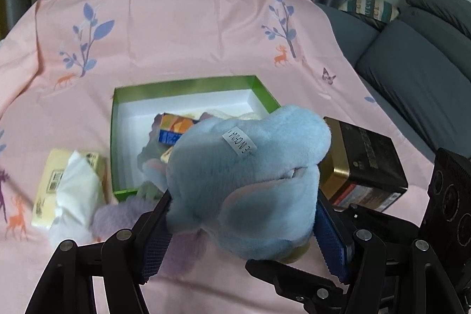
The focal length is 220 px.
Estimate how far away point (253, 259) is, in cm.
10.5
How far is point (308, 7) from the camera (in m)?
0.665
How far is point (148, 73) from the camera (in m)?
0.467
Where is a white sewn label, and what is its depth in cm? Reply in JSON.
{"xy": [238, 142], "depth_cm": 8.8}
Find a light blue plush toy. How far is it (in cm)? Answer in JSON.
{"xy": [246, 175], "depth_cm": 8.4}
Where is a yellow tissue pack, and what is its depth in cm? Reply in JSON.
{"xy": [66, 182], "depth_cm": 19.2}
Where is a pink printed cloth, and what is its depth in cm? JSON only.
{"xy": [190, 41], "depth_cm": 53.0}
